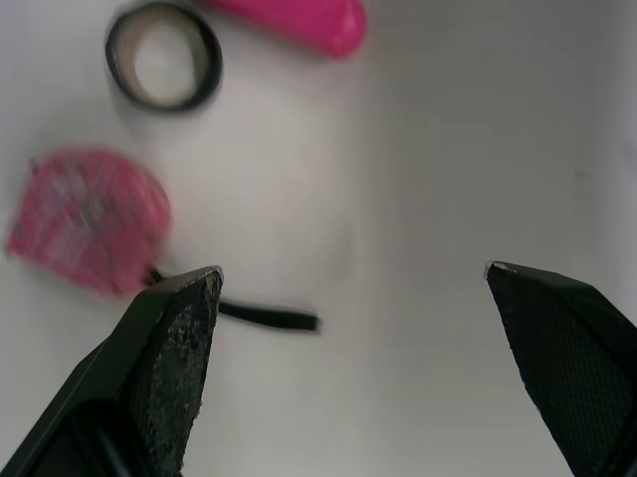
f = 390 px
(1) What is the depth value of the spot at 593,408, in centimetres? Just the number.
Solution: 6.6
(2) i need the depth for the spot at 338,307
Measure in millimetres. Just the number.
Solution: 157
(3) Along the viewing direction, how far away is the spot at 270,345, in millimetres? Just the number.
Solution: 161
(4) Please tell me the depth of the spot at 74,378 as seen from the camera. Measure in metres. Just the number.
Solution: 0.059
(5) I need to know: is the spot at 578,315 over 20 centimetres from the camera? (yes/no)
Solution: No
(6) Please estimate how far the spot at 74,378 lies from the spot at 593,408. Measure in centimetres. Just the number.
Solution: 8.3
